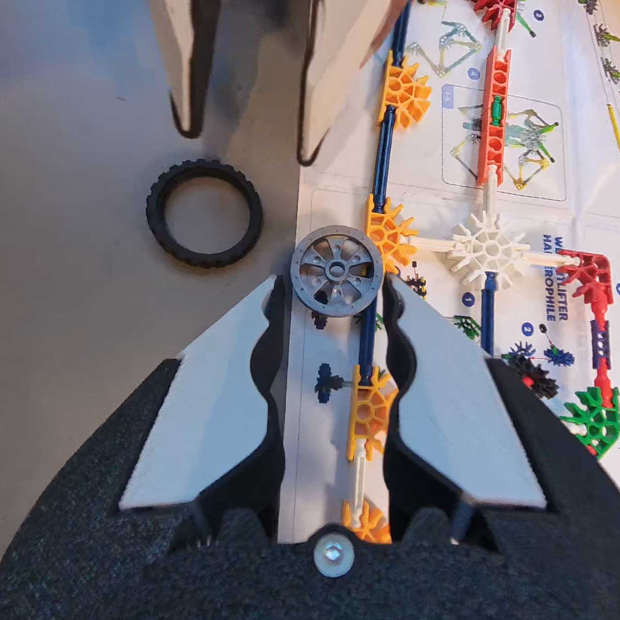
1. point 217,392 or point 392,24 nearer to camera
Point 217,392 is the nearer one.
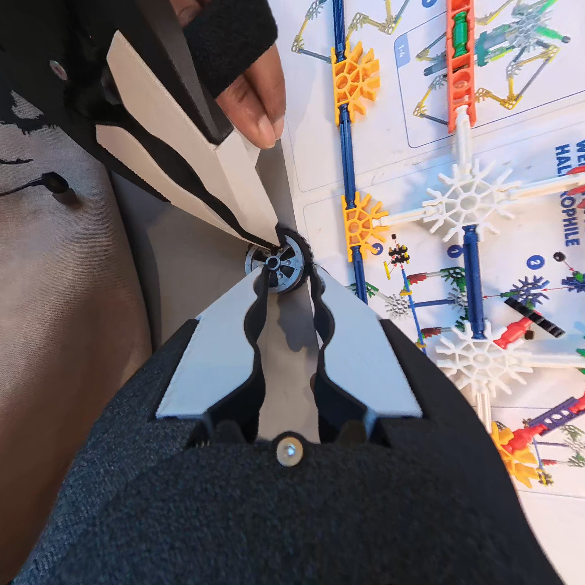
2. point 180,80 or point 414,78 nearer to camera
Point 180,80 is the nearer one.
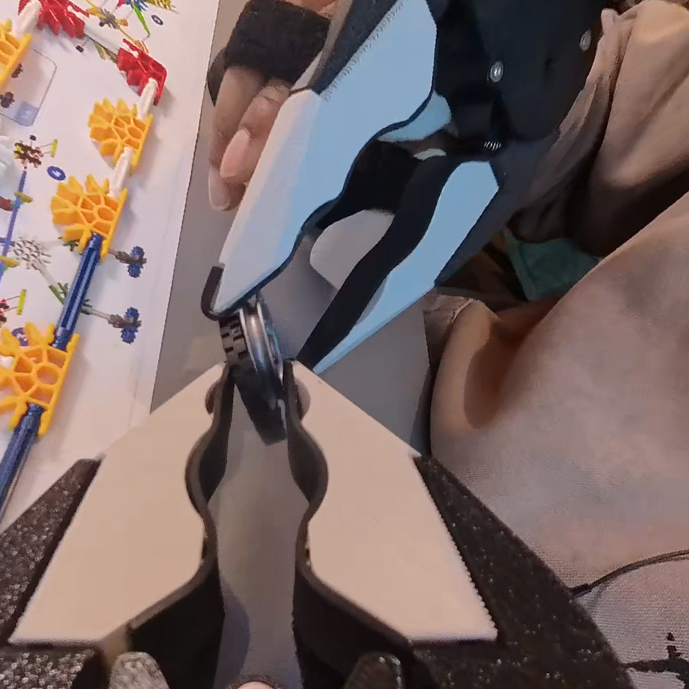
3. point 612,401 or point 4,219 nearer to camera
Point 4,219 is the nearer one.
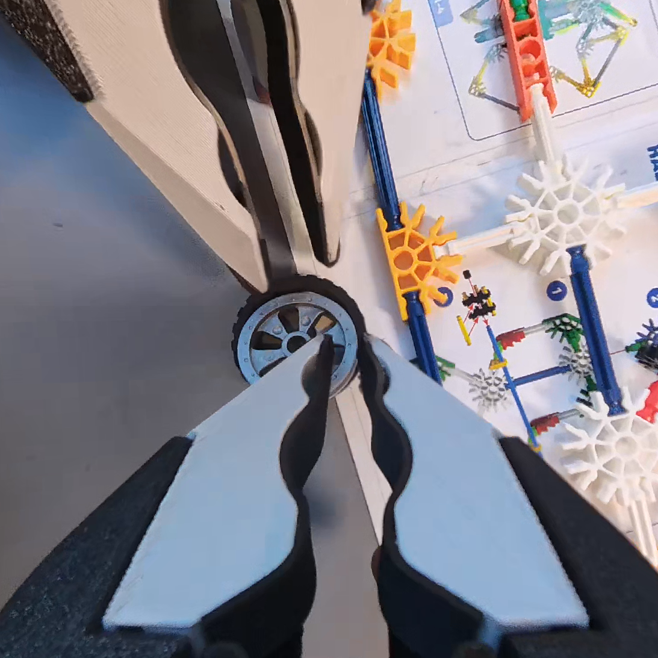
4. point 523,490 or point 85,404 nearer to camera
Point 523,490 is the nearer one.
